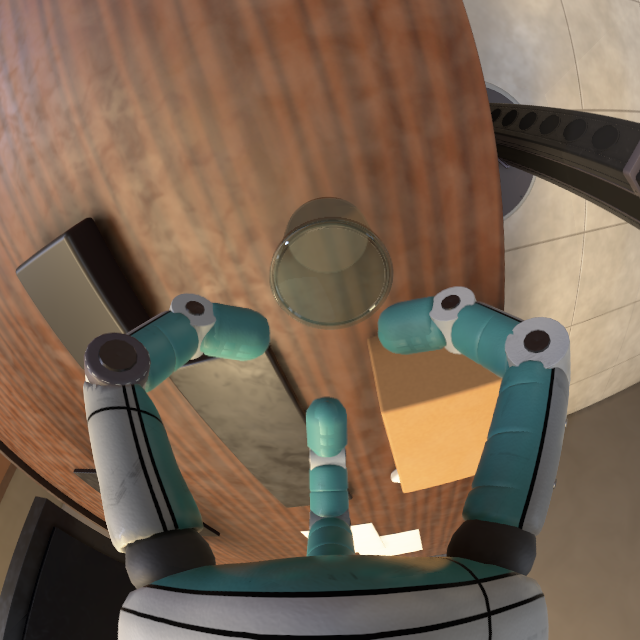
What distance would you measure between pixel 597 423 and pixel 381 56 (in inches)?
115.36

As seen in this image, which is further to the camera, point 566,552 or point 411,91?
point 566,552

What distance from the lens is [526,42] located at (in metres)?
0.783

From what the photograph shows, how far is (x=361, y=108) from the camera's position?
27.6 centimetres

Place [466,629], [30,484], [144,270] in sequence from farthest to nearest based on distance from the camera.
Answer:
[30,484], [144,270], [466,629]

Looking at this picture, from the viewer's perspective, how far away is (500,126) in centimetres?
62.3

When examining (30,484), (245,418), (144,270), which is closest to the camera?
(144,270)

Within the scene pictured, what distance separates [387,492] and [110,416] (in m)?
0.802

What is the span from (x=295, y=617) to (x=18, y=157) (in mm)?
514

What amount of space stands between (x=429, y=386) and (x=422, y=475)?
17.0cm

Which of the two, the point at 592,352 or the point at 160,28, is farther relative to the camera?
the point at 592,352

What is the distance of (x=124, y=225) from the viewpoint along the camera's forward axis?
0.337 meters

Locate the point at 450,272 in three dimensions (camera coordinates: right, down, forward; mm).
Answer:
(159, -58, 383)

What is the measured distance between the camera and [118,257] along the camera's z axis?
36.1 centimetres

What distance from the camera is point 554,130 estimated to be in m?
0.446

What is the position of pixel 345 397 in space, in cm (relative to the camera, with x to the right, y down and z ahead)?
(4.0, 12.0, 50.7)

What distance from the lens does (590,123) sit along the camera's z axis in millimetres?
362

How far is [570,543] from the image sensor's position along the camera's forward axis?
1.367 meters

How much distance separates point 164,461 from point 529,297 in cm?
179.0

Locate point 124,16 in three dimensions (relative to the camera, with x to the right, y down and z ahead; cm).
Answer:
(-20.1, -31.2, 19.6)

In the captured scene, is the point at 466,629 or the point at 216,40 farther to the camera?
the point at 216,40

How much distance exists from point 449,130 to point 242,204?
0.231 m

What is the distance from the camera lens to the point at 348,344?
44.5 cm
